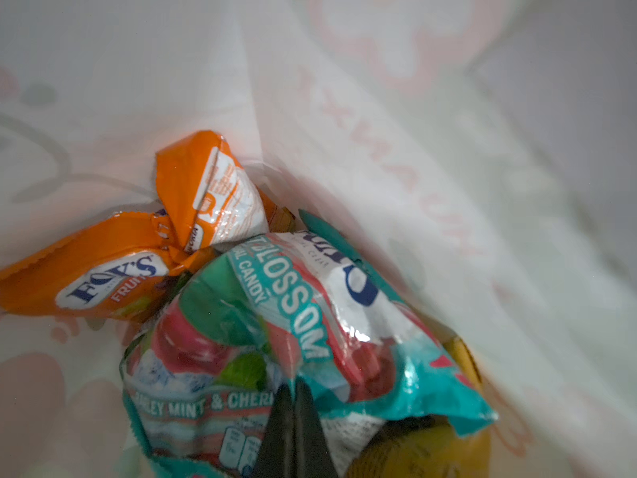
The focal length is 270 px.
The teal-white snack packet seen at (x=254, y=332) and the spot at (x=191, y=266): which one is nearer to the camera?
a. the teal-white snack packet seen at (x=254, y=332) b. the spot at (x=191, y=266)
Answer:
a. the teal-white snack packet seen at (x=254, y=332)
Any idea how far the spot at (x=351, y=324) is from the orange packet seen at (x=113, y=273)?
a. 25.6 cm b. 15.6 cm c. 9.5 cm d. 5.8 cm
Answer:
c. 9.5 cm
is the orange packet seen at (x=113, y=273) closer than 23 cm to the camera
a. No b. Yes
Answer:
b. Yes
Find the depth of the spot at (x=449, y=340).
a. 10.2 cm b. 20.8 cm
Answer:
a. 10.2 cm
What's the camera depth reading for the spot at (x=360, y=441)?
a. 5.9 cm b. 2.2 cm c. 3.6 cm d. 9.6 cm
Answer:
d. 9.6 cm
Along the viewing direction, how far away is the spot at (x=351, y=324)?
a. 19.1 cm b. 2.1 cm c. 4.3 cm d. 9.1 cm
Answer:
d. 9.1 cm
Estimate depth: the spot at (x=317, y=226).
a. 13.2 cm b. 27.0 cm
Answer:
a. 13.2 cm
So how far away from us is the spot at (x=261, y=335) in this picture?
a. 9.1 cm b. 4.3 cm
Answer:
a. 9.1 cm
